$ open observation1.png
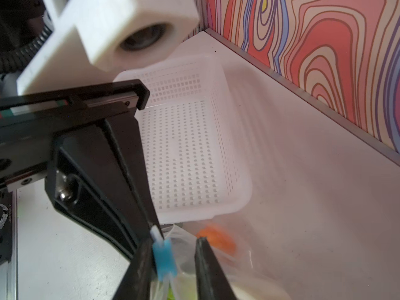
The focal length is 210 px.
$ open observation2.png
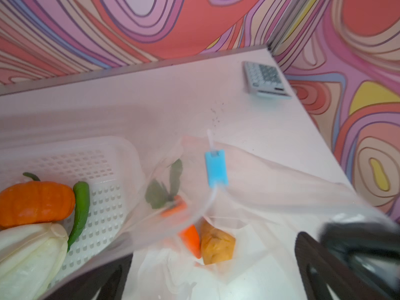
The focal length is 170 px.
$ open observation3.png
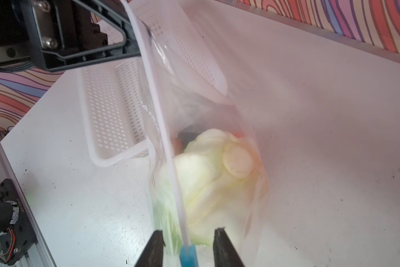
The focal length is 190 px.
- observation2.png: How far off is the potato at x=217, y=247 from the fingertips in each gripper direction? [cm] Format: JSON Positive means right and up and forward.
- {"right_cm": 0.9, "up_cm": -18.0, "forward_cm": 12.1}
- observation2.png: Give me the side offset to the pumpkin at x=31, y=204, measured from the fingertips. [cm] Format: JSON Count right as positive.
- {"right_cm": -23.6}
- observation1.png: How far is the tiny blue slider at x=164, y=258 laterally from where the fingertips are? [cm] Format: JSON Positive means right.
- {"right_cm": -0.3}
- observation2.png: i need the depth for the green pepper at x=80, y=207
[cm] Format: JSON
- {"result_cm": 27.2}
